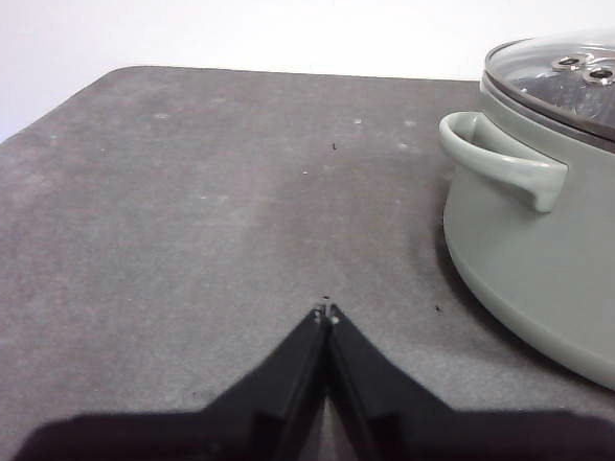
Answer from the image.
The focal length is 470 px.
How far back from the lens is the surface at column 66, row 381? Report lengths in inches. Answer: Around 10.0 in
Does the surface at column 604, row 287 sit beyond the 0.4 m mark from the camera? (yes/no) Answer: No
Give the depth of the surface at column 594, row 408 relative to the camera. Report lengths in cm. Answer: Around 24.2 cm
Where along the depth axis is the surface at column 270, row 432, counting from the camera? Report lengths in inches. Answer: Around 2.6 in
